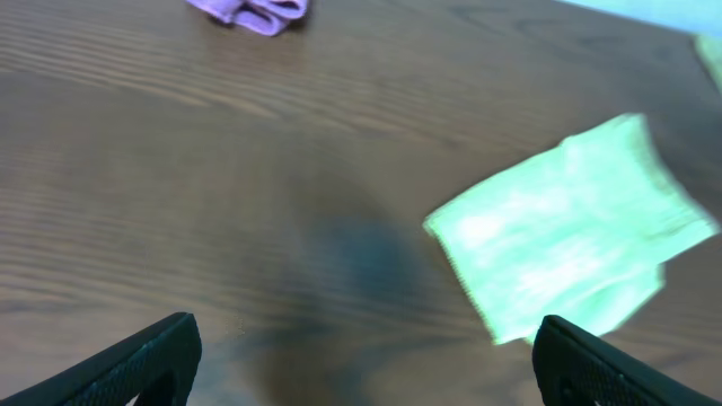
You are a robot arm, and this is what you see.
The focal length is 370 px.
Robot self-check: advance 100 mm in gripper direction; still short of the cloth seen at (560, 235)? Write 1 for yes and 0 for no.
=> 1
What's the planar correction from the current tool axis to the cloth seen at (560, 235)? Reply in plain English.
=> The in-plane displacement from the gripper axis to the cloth seen at (560, 235) amounts to 171 mm right and 92 mm down.
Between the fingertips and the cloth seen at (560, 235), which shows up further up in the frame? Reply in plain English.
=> In the frame, the cloth seen at (560, 235) appears further up.
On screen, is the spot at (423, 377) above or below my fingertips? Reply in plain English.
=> In the frame, the spot at (423, 377) is below the fingertips.
